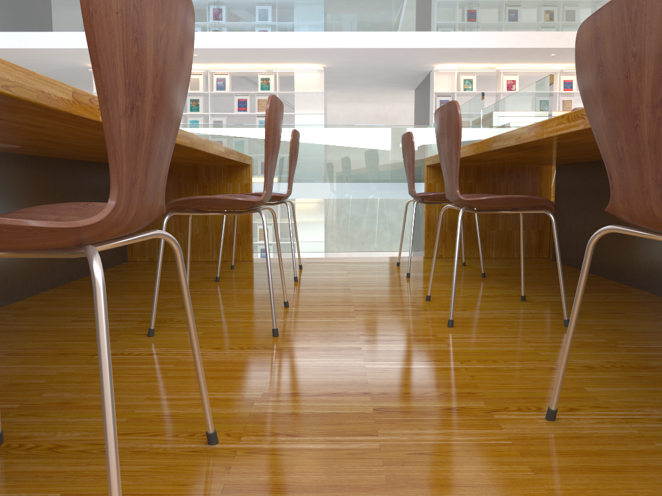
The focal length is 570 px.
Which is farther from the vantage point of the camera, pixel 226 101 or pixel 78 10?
pixel 226 101

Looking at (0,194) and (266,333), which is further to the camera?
(0,194)

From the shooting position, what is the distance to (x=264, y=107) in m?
9.11

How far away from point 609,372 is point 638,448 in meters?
0.42

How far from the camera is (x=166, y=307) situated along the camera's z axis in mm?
2050

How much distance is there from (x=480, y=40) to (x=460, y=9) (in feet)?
1.73

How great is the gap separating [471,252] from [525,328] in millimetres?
1781

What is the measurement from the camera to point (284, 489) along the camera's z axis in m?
0.82

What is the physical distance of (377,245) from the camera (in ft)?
11.6

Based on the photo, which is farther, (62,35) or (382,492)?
(62,35)

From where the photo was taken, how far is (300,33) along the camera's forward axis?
7850 mm

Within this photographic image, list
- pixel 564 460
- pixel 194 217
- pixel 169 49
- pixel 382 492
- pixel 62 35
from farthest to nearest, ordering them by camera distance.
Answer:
pixel 62 35
pixel 194 217
pixel 564 460
pixel 382 492
pixel 169 49

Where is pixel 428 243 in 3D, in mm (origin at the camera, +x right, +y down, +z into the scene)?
(596, -26, 3486)

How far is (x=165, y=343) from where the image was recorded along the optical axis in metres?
1.58

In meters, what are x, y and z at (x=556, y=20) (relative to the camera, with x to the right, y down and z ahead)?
(3.12, -3.15, 7.93)

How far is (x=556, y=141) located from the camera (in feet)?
5.38

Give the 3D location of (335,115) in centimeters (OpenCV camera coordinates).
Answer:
(11, -305, 1321)

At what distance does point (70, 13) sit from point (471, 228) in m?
7.03

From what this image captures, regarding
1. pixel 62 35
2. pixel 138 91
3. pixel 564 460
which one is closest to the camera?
pixel 138 91

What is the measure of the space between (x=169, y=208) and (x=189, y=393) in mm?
681

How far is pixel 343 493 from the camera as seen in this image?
0.80 m

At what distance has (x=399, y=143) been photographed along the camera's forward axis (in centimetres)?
347

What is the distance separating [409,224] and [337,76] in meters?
6.97
